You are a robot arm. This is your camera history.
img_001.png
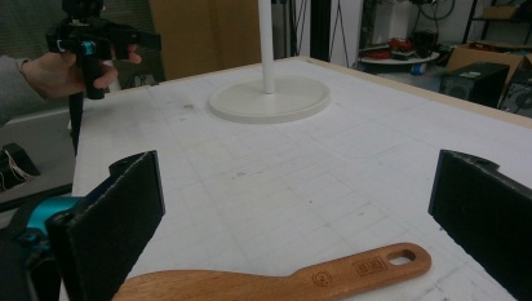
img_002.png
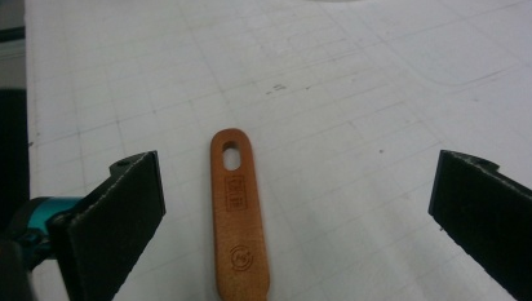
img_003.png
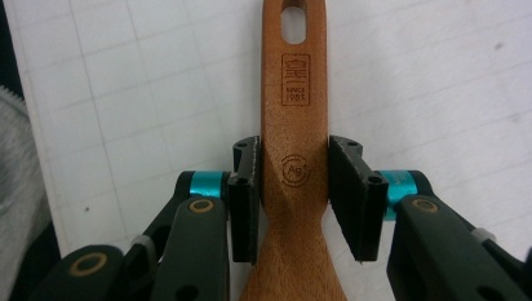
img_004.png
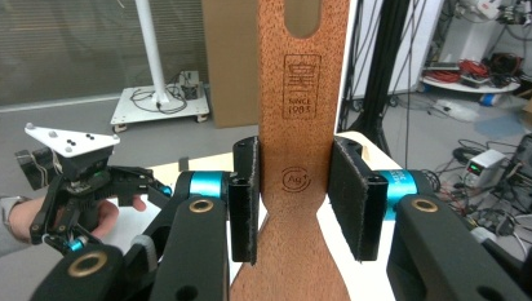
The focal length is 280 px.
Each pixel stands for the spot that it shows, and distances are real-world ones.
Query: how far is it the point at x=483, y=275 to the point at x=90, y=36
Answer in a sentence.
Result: It comes to 103.6 inches.
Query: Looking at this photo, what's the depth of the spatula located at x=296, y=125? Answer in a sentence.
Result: The camera is 3.4 inches from the spatula located at x=296, y=125.
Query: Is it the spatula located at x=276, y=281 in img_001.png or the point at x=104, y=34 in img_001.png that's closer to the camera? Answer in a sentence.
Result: The spatula located at x=276, y=281 in img_001.png is nearer.
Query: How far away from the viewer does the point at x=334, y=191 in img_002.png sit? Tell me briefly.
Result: 6.3 inches.
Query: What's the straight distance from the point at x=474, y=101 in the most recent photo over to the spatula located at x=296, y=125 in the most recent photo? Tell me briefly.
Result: approx 116.5 inches
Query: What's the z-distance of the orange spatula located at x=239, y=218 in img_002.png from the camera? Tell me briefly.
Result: About 5.5 inches.
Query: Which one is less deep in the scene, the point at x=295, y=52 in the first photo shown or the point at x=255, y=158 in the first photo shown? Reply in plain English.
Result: Looks like the point at x=255, y=158 in the first photo shown.
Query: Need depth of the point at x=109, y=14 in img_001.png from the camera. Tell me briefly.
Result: 85.1 inches from the camera.
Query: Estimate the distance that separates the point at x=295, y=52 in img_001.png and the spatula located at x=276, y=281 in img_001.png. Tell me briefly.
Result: ~63.8 inches
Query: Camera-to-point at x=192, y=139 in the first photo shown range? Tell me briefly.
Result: Depth: 14.7 inches.
